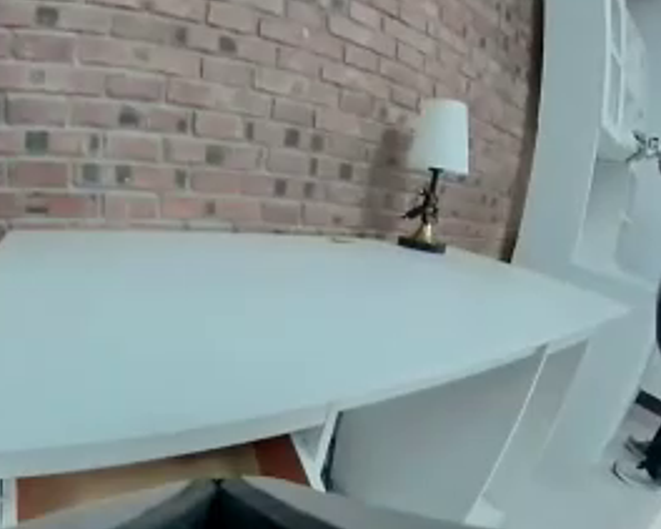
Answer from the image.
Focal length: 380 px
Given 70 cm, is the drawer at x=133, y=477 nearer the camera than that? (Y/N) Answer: Y
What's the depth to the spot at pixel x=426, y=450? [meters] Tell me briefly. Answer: The spot at pixel x=426, y=450 appears at a camera distance of 0.891 m.
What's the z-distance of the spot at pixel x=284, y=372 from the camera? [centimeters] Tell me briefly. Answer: The distance from the camera to the spot at pixel x=284, y=372 is 27.7 cm.
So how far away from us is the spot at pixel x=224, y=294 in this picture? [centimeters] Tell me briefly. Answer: Measured from the camera, the spot at pixel x=224, y=294 is 42.1 cm away.
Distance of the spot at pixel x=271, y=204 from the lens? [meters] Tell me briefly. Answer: The distance from the camera to the spot at pixel x=271, y=204 is 0.908 m.
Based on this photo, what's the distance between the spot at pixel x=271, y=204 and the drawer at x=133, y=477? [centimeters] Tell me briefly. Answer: The distance separating the spot at pixel x=271, y=204 and the drawer at x=133, y=477 is roughly 68.5 cm.
